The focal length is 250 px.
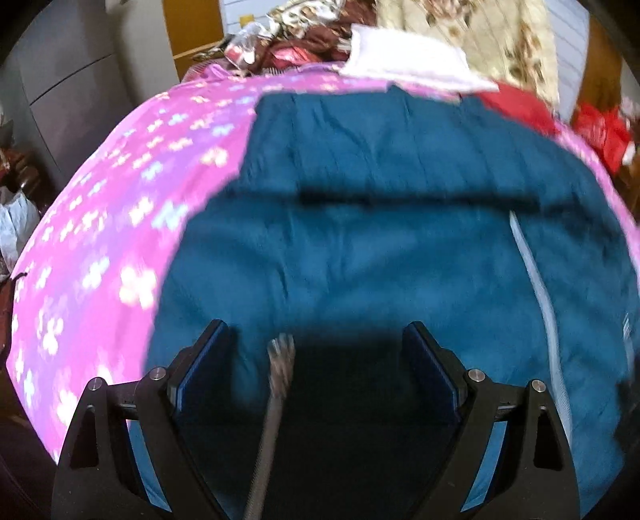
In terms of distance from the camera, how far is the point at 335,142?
176 mm

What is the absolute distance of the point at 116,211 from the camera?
234 mm

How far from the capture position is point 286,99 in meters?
0.247

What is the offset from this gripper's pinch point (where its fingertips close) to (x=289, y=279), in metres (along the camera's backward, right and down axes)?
(-0.013, -0.016, -0.025)

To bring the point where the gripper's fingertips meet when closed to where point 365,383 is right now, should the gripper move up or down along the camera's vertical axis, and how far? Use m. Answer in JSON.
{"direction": "down", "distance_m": 0.025}

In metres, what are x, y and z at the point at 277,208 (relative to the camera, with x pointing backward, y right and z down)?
(-0.175, -0.029, -0.040)

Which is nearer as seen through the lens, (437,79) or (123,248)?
(123,248)

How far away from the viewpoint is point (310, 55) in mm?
595

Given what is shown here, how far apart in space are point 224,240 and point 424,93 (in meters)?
0.561

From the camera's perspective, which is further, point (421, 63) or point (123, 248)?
point (421, 63)

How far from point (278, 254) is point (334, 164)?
0.235ft

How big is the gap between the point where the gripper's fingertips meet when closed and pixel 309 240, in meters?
0.057

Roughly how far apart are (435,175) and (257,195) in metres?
0.133

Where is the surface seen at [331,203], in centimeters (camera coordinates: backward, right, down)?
(-17.6, 1.0, -4.3)

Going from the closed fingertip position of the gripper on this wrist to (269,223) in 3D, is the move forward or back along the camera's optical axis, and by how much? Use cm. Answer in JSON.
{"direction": "forward", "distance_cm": 3.6}

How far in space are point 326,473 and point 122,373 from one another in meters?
0.155

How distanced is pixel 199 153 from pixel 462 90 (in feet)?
2.086

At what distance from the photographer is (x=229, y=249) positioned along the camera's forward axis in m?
0.153

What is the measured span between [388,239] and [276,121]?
6.59 inches

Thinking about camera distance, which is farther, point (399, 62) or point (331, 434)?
point (399, 62)

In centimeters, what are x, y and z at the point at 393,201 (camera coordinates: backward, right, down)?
(-16.3, 5.3, -4.3)

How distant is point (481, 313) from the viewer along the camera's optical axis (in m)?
0.120

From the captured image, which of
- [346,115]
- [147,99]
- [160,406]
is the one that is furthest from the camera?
[147,99]

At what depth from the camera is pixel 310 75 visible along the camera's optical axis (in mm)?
513

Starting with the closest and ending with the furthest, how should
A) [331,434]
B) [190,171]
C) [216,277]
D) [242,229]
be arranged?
1. [331,434]
2. [216,277]
3. [242,229]
4. [190,171]

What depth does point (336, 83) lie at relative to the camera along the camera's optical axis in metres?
0.454

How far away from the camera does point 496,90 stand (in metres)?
0.396
